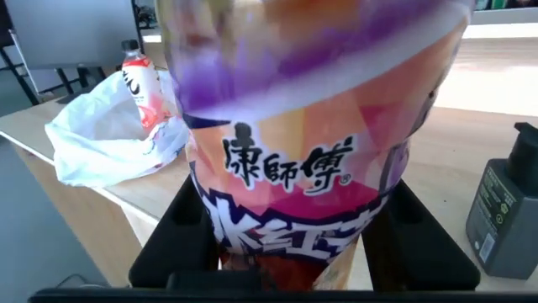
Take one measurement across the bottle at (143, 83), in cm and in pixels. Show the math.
Physical size ≈ 6.1 cm
Edges: (129, 89), (158, 78)
Size in the image = sqrt((158 - 129)^2 + (89 - 78)^2) = 31 px
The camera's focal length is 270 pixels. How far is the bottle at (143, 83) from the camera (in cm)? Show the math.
Distance = focal length * physical size / size in the image = 270 * 6.1 / 31 = 53.1 cm
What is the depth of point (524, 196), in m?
0.213
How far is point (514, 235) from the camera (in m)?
0.231
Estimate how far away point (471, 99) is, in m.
0.524
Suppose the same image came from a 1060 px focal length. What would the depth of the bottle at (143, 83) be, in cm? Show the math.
Distance = focal length * physical size / size in the image = 1060 * 6.1 / 31 = 208.6 cm
